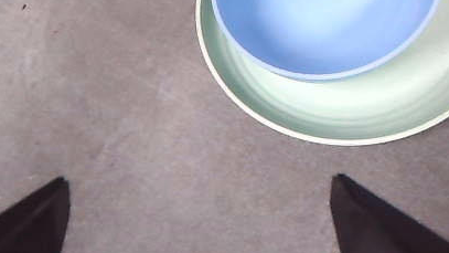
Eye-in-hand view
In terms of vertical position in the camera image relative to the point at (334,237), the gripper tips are further up.
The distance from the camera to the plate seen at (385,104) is 31.8 cm.
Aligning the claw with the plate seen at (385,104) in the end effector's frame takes 11.8 cm to the right and 6.2 cm down.
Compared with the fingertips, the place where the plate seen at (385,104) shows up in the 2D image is higher.
